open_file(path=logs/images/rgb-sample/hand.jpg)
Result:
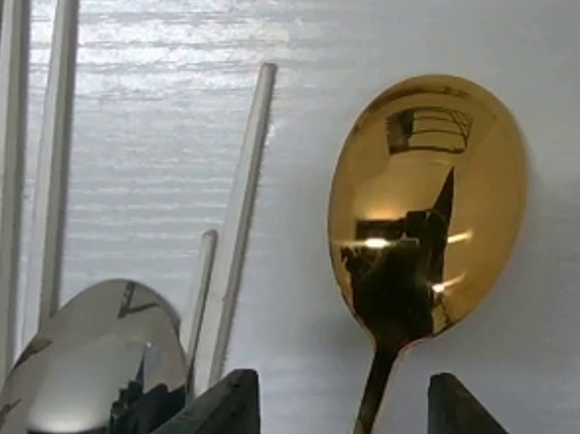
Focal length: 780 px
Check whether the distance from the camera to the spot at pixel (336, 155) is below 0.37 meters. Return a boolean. true
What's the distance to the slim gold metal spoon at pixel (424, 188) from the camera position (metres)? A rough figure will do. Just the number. 0.15
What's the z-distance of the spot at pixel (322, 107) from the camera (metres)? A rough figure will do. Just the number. 0.17
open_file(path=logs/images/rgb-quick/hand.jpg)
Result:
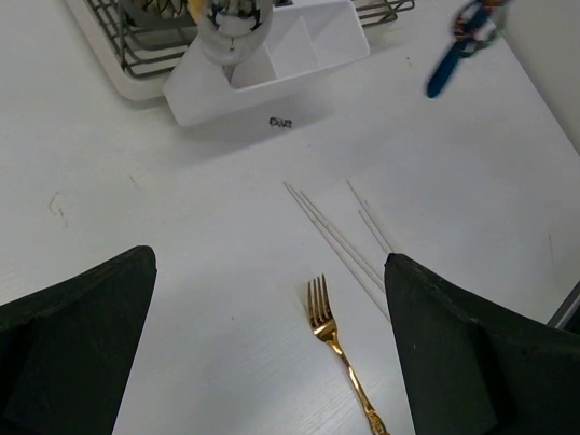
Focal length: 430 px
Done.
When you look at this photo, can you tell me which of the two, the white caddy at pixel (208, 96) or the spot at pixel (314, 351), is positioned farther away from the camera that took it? spot at pixel (314, 351)
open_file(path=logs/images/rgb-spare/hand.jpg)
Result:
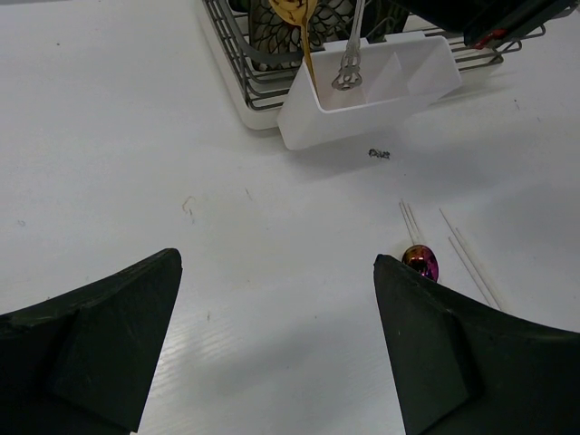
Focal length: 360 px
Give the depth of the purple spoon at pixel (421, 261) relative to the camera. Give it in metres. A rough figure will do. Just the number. 0.37
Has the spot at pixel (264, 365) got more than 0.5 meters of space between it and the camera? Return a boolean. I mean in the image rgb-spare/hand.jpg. false
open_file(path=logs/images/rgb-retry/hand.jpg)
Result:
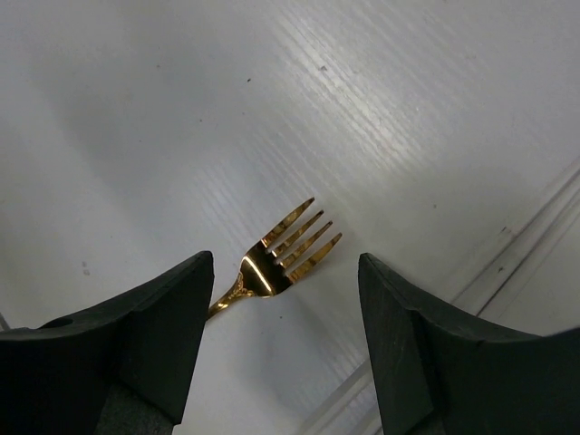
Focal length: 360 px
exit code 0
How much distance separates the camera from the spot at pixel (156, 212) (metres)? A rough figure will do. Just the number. 0.19
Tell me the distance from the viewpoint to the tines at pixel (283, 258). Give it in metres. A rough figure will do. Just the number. 0.17
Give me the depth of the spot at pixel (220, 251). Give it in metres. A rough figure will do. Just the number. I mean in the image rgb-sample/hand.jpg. 0.18
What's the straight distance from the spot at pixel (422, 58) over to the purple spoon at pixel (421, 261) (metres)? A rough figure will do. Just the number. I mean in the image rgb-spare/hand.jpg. 0.20
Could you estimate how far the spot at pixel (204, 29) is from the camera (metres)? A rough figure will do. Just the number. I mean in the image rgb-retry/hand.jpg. 0.18
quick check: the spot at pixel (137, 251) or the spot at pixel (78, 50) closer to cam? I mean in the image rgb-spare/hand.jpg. spot at pixel (137, 251)
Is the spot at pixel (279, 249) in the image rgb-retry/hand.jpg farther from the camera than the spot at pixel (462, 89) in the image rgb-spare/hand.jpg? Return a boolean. false
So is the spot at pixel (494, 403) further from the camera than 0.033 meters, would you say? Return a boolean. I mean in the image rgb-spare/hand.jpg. true
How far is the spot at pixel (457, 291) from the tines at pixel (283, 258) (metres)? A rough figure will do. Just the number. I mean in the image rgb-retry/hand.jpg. 0.08
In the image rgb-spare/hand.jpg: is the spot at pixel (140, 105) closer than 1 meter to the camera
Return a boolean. true
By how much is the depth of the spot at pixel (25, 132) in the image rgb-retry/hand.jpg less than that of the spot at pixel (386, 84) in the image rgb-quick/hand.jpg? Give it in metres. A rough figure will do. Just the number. 0.35
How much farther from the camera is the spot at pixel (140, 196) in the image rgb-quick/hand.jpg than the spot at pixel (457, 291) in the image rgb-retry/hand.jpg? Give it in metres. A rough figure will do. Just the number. 0.22
